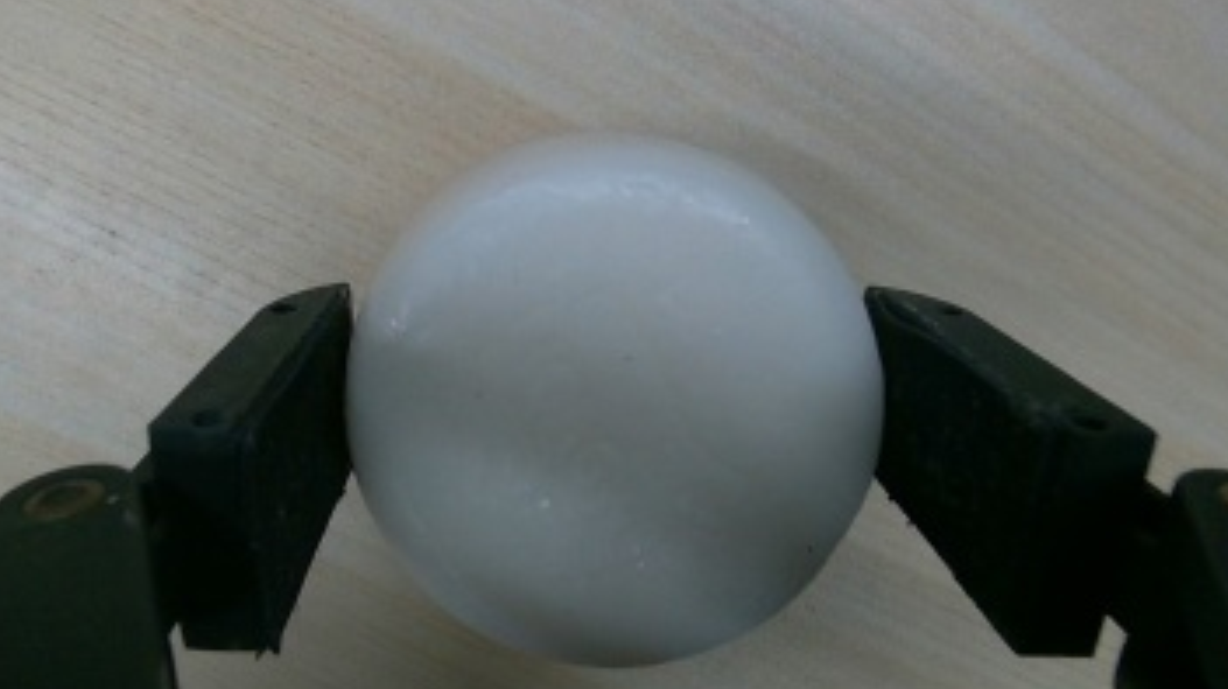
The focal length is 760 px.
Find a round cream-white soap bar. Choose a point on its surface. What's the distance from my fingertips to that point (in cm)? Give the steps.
Where the fingertips would meet: pixel (597, 330), depth ≈ 11.2 cm
Round cream-white soap bar: pixel (617, 382), depth ≈ 7.5 cm
Forward = object depth − fingertip depth = 7.5 − 11.2 = -3.7 cm
Right of the fingertips ≈ -0.1 cm
Down from the fingertips ≈ 0.3 cm
Total distance = √(forward² + right² + down²) = √((-3.7)² + (-0.1)² + 0.3²) = 3.7 cm
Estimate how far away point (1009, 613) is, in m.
0.070
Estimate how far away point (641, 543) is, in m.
0.078
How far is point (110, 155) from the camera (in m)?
0.114
